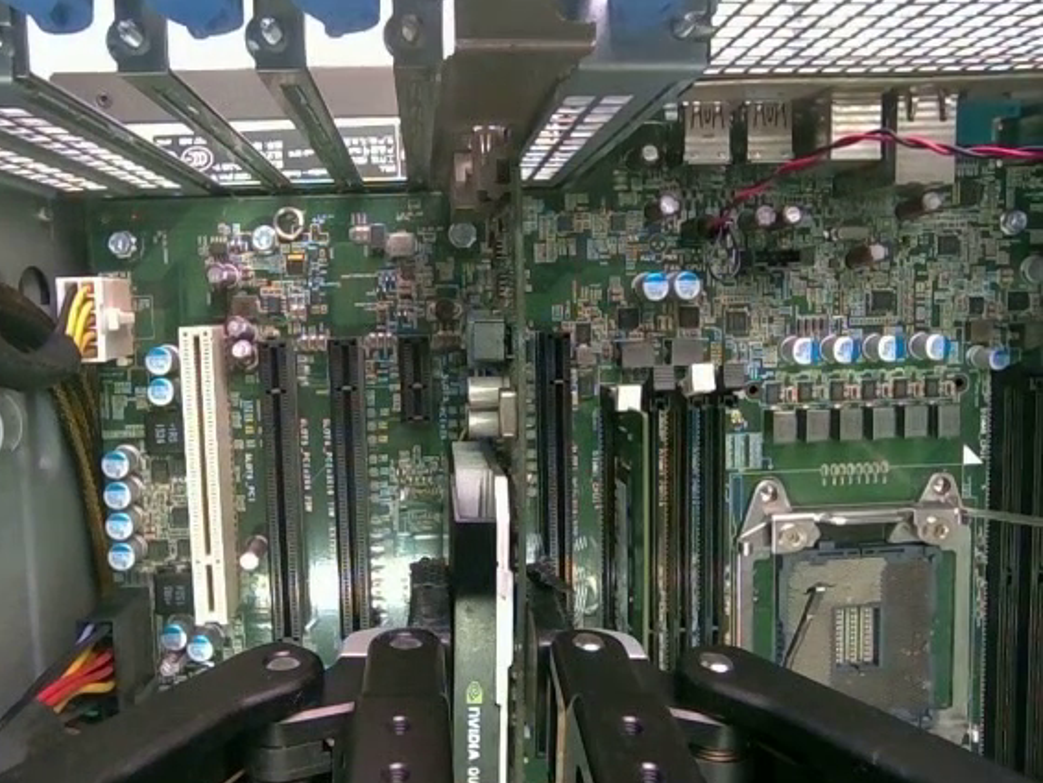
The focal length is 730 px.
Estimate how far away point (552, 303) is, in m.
0.220
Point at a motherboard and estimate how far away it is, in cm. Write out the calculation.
Pixel: (741, 396)
Edge pixels: (132, 505), (990, 443)
Span in pixels = sqrt((990 - 132)**2 + (505 - 443)**2) = 860 px
True span ~ 26.6 cm
Depth = focal length * true span / span in pixels = 730 * 26.6 / 860 = 22.6 cm
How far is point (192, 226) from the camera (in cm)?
21.4
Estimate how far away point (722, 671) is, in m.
0.095
